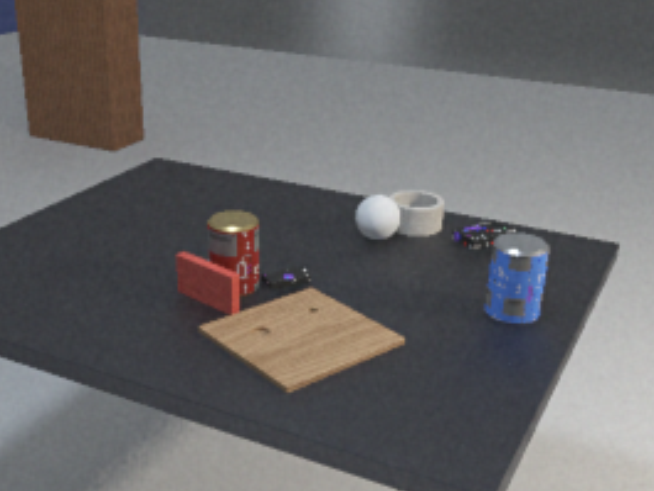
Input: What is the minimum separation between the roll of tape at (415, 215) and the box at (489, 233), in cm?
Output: 3.3
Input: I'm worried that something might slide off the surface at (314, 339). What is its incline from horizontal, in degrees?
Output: 0
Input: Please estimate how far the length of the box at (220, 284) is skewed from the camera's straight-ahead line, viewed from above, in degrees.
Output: 51
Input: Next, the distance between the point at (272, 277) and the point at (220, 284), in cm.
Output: 11.5
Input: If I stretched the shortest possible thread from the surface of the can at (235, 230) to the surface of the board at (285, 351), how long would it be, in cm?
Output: 4.4
